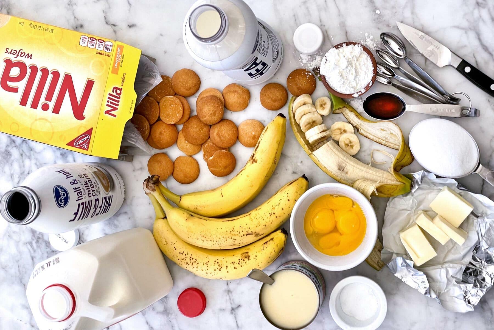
In this picture, how far from the camera is the white bowl of egg yolks at pixel column 308, row 246, in centimeters? Format: JSON -> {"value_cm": 57.3}
Measure the metal measuring spoon at pixel column 410, row 107 to the stainless steel spoon at pixel column 396, row 65, straight line. [centimeters] Format: JSON -> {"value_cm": 6.0}
How far away does the point at column 88, row 85 sit from the point where this was shot, in centimeters? Format: JSON -> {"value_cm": 57.5}
Give the depth of the metal measuring spoon at pixel column 410, row 107 relative to the camera. [centimeters] Format: JSON -> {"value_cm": 59.2}
Depth of the banana peel from the viewer, in centimeters? Format: JSON -> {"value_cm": 59.2}
